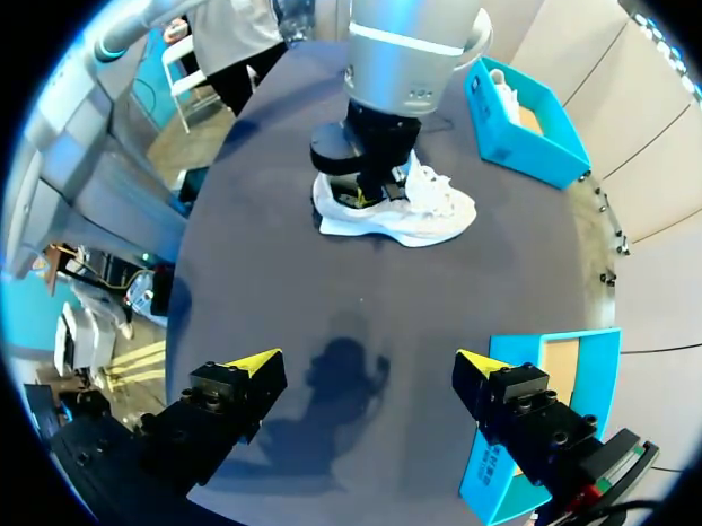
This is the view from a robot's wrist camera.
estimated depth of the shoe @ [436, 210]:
34.9 centimeters
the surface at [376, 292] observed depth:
39.7 centimeters
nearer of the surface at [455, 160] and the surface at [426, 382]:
the surface at [426, 382]
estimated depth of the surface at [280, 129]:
49.5 centimeters
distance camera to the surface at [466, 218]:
37.2 centimeters
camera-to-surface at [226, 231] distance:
42.8 centimeters
